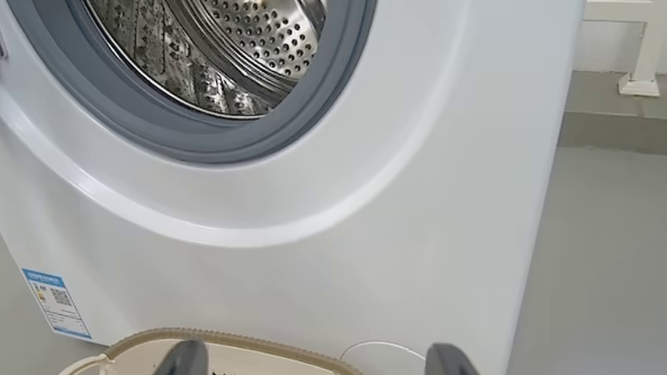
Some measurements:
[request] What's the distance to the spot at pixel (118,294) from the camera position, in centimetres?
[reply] 62.2cm
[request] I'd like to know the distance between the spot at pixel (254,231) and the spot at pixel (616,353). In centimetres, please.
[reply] 47.9cm
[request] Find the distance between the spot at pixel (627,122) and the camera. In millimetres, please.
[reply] 1125mm
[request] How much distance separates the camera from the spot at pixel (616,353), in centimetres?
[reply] 67.6cm
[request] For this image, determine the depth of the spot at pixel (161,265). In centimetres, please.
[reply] 57.1cm
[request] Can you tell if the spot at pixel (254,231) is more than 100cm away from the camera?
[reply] nope
